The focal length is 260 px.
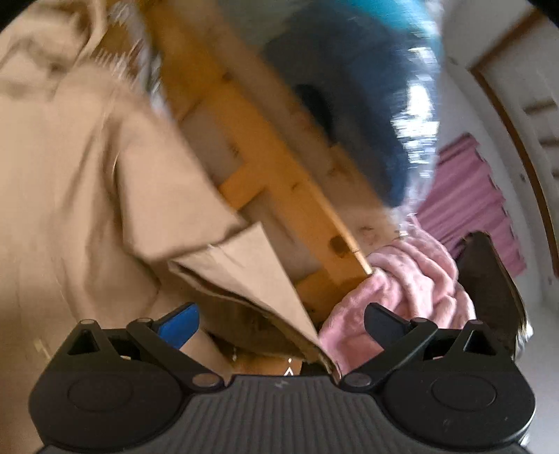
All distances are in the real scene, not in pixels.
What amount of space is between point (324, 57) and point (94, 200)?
0.293 meters

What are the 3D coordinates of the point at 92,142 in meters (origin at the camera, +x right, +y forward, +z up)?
(-0.209, 0.213, 0.109)

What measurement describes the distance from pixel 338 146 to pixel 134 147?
253mm

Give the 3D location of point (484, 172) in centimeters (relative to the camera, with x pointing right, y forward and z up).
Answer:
(186.2, 180.5, 63.7)

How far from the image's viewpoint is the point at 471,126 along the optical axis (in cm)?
174.3

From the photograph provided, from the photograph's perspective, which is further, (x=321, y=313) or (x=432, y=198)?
(x=432, y=198)

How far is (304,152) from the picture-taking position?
1.146 ft

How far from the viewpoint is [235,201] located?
0.371 metres

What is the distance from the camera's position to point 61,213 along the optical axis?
174 millimetres

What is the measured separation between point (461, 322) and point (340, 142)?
29.8 cm

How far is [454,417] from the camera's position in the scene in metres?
0.038

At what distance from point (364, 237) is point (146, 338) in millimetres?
332

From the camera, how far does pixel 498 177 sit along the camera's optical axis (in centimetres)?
178.0

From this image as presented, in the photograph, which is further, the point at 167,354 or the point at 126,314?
the point at 126,314

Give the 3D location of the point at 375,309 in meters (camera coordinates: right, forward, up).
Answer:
(0.044, 0.117, -0.033)

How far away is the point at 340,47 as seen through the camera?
0.235 meters

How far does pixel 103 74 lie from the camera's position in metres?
0.217

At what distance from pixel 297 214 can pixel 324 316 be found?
0.512 ft

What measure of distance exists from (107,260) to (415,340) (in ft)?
0.743

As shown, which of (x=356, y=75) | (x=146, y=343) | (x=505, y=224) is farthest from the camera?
(x=505, y=224)

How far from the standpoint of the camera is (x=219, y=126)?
1.186ft

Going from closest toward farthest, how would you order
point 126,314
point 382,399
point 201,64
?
point 382,399 → point 126,314 → point 201,64

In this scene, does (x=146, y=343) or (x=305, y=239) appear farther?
(x=305, y=239)
